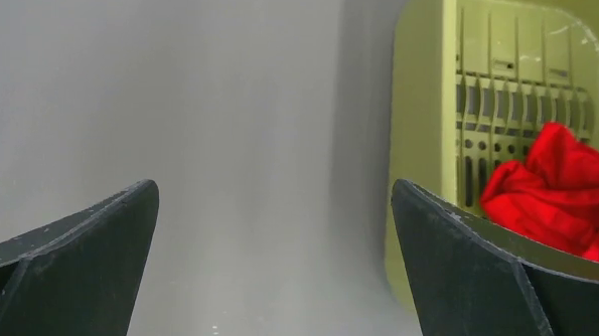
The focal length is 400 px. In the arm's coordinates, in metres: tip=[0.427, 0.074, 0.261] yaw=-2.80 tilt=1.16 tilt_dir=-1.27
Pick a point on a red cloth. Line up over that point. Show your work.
Red cloth: pixel (549, 198)
Spot straight below the gripper: (250, 225)
Offset right in the image ≈ 0.240 m
Offset up in the image ≈ 0.019 m
Image right, in the arm's axes = (cos(yaw), sin(yaw)) = (cos(-2.80), sin(-2.80)) = (-0.942, -0.335)
Image up, in the arm's axes = (-sin(yaw), cos(yaw)) = (0.335, -0.942)
Move = offset right × image right + offset up × image up = 0.240 × (-0.942, -0.335) + 0.019 × (0.335, -0.942) = (-0.220, -0.098) m
New position = tip + move = (0.427, 0.074) + (-0.220, -0.098) = (0.207, -0.024) m
Length of the move = √((-0.220)² + (-0.098)²) = 0.241 m
Lined up already (within 0.02 m)? 0.241 ≥ 0.02, so no
